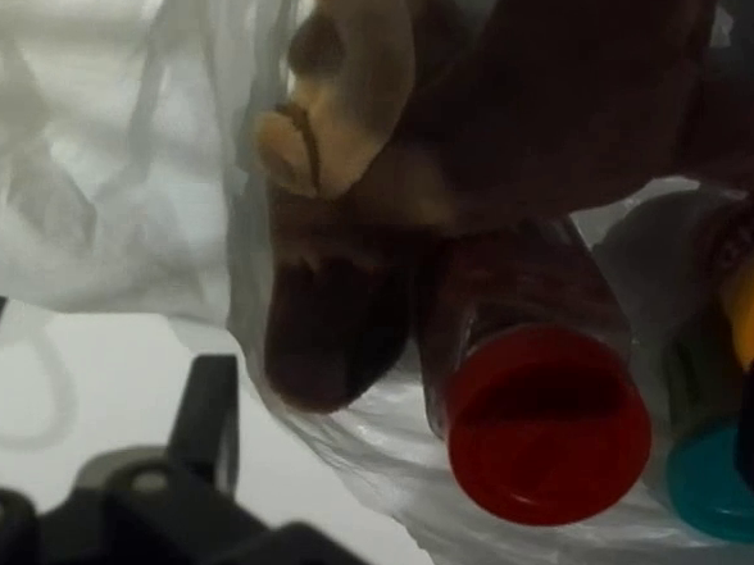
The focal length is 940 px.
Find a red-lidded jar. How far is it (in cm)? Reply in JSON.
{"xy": [536, 413], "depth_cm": 20.4}
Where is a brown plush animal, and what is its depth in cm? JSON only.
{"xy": [434, 141], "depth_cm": 23.2}
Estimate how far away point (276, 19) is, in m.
0.238
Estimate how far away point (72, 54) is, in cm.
17.3
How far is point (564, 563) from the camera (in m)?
0.266
